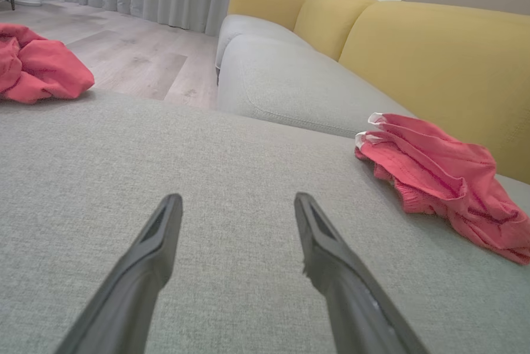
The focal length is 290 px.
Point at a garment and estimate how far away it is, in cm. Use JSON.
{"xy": [439, 168], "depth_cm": 27.3}
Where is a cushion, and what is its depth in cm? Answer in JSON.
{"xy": [308, 95], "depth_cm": 68.9}
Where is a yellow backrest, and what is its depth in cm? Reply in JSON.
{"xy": [467, 64], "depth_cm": 76.1}
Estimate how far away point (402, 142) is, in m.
0.301
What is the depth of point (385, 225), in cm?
26.0
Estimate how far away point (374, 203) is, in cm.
28.5
